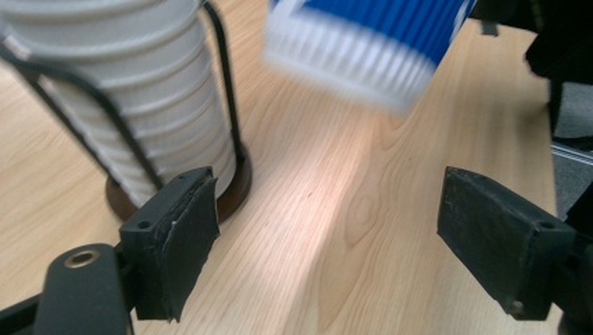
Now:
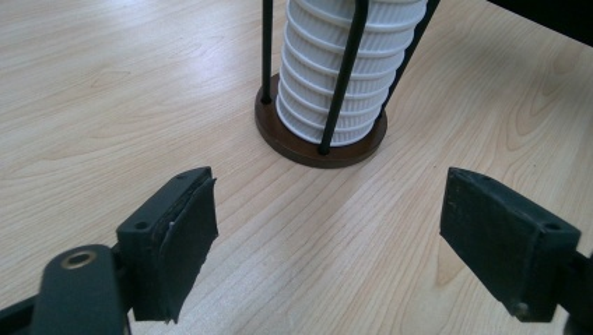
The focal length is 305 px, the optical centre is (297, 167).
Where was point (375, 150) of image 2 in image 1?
[243, 198]
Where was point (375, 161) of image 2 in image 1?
[247, 209]
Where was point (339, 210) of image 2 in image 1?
[210, 280]
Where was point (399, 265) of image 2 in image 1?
[278, 323]
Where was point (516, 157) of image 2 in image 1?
[391, 154]
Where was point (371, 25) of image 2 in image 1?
[137, 109]
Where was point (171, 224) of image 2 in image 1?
on the gripper
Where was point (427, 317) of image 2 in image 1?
out of view
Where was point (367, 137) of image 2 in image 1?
[230, 188]
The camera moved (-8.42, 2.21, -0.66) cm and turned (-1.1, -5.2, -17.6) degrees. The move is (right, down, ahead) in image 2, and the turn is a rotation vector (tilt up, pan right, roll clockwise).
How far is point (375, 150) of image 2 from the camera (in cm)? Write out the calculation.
Same point in image 1: (243, 198)
Lens distortion: small
Without the rotation = (243, 198) rotated by (1.1, 5.2, 17.6) degrees = (265, 178)
Parallax in x = 265 - 375 = -110 px
Pixels from centre = 265 - 297 = -32 px
Depth = (focal length * move right - pixels from centre * move ahead) / parallax = (305 * (-8.42) - (-32) * (-0.66)) / (-110) = (-2568.1 - 21.12) / (-110) = -2589.22 / (-110) = 23.5 cm
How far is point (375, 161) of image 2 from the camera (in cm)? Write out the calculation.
Same point in image 1: (247, 209)
Lens distortion: small
Without the rotation = (247, 209) rotated by (1.1, 5.2, 17.6) degrees = (265, 190)
Parallax in x = 265 - 375 = -110 px
Pixels from centre = 265 - 297 = -32 px
Depth = (focal length * move right - pixels from centre * move ahead) / parallax = (305 * (-8.42) - (-32) * (-0.66)) / (-110) = (-2568.1 - 21.12) / (-110) = -2589.22 / (-110) = 23.5 cm
